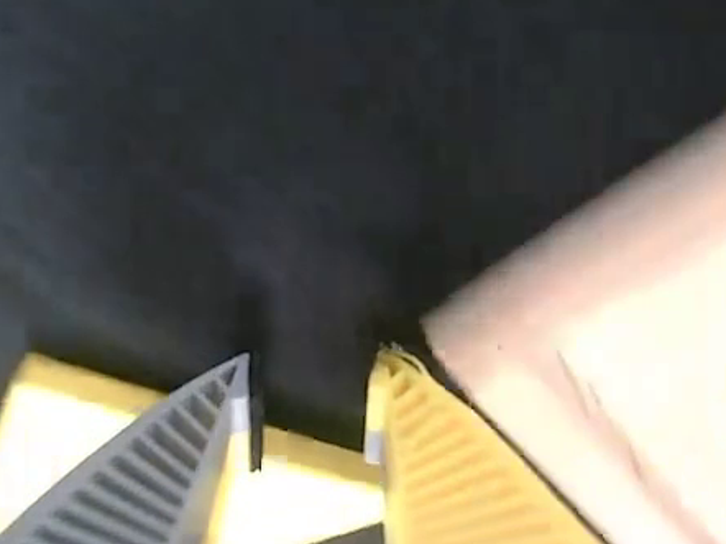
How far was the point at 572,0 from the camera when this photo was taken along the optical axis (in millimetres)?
96

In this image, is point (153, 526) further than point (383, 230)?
No

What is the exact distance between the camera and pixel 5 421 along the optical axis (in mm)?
114

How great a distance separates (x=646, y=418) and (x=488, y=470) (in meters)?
0.038

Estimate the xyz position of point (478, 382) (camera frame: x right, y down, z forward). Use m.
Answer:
(0.018, 0.017, 0.118)

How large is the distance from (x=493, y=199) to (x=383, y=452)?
0.136 ft

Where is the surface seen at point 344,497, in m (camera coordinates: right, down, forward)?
(-0.003, 0.038, 0.128)

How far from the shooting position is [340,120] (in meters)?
0.101

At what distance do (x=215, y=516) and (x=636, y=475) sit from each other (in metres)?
0.072

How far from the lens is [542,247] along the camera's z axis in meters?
0.114

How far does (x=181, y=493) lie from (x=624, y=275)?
0.068 m

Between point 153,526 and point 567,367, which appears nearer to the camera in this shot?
point 153,526

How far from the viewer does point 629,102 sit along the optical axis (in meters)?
0.104

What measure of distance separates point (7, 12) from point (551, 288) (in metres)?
0.082

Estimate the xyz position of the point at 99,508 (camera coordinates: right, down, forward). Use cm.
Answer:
(-3.2, 2.9, 8.9)

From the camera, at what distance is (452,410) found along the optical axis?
11.3 centimetres

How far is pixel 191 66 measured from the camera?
0.095 m

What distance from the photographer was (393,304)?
0.381ft

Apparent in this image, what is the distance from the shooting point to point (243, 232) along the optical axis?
0.107 m
